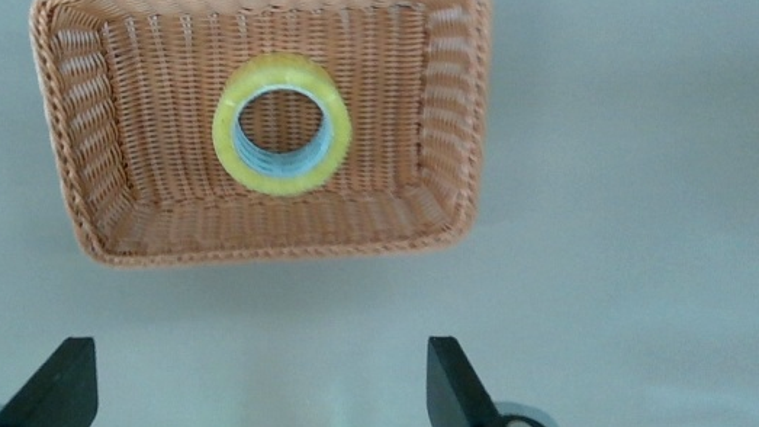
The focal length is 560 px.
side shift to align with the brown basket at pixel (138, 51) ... 12 centimeters to the left
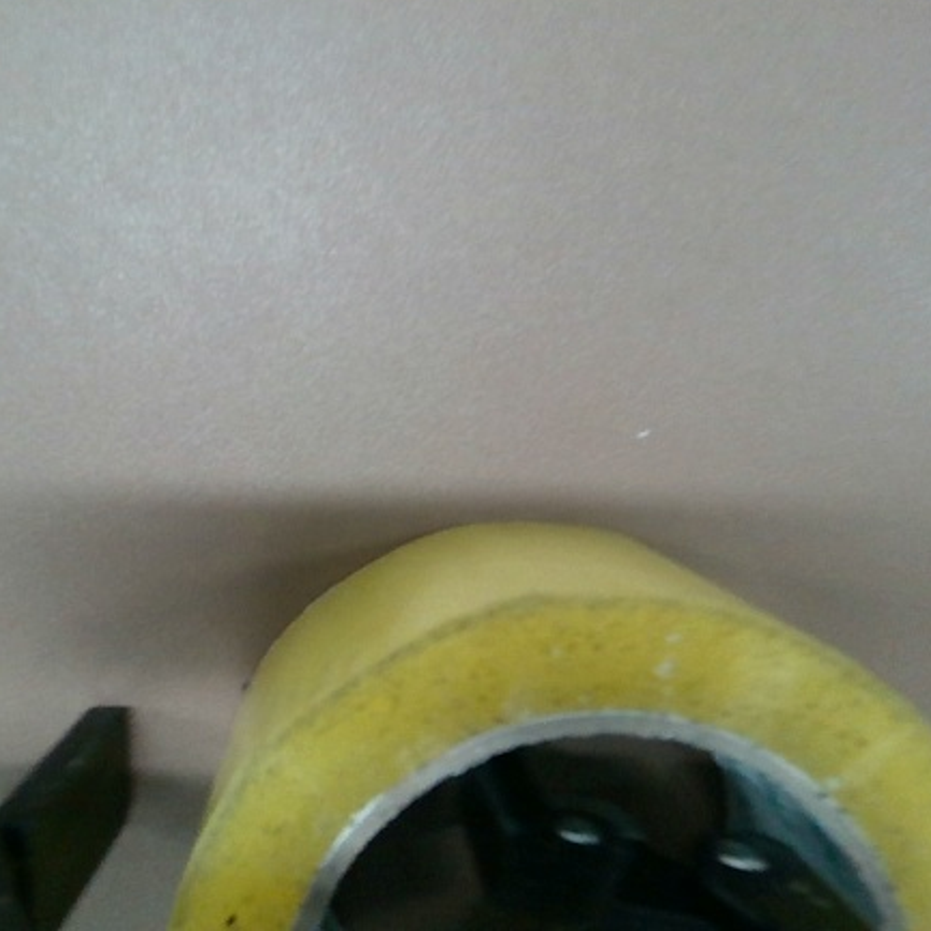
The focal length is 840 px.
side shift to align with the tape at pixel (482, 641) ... 3 centimeters to the right
